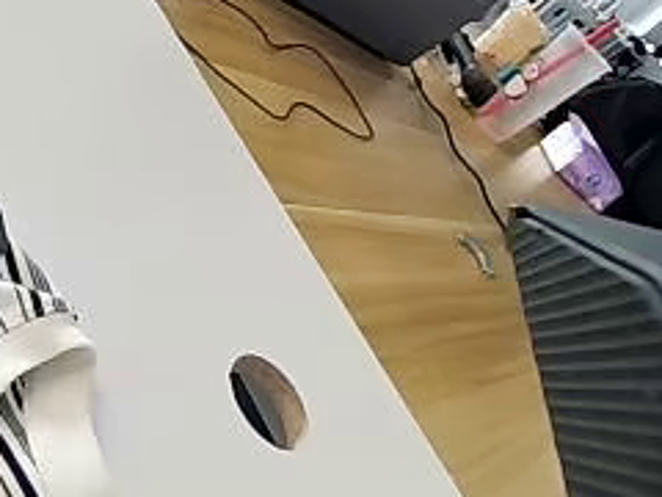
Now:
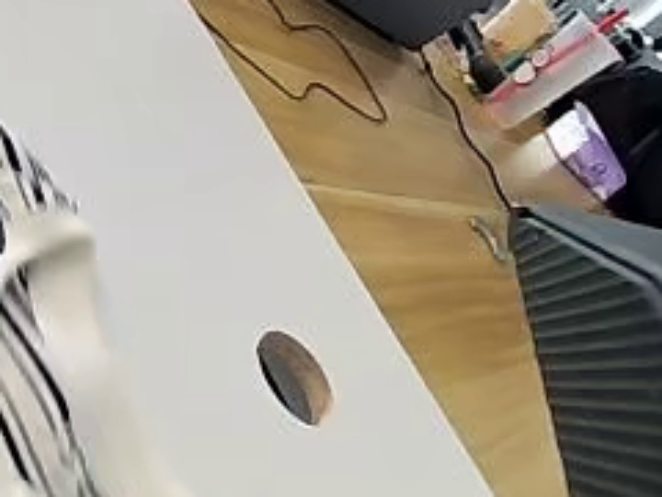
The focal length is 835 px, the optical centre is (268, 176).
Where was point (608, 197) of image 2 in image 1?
[604, 207]
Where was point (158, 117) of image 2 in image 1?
[136, 143]
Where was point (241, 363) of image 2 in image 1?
[215, 389]
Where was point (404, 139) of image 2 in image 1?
[391, 156]
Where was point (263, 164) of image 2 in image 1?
[243, 187]
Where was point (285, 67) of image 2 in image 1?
[268, 87]
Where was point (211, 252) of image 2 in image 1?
[186, 278]
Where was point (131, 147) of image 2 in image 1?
[106, 175]
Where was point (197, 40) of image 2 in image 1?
[178, 64]
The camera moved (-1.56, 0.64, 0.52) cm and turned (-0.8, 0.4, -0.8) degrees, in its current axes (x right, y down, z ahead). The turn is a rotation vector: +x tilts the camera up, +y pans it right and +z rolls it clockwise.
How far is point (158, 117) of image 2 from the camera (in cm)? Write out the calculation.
In image 1: (136, 143)
Lens distortion: small
Without the rotation = (136, 143) rotated by (0.8, -0.4, 0.8) degrees = (130, 129)
Parallax in x = 130 - 158 = -28 px
Pixels from centre = 130 - 268 = -138 px
Depth = (focal length × move right - pixels from centre × move ahead) / parallax = (835 × (-1.56) - (-138) × 0.52) / (-28) = (-1302.6 - (-71.76)) / (-28) = -1230.84 / (-28) = 44.0 cm
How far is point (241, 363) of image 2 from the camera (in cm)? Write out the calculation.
In image 1: (215, 389)
Lens distortion: small
Without the rotation = (215, 389) rotated by (0.8, -0.4, 0.8) degrees = (206, 376)
Parallax in x = 206 - 241 = -35 px
Pixels from centre = 206 - 268 = -62 px
Depth = (focal length × move right - pixels from centre × move ahead) / parallax = (835 × (-1.56) - (-62) × 0.52) / (-35) = (-1302.6 - (-32.24)) / (-35) = -1270.36 / (-35) = 36.3 cm
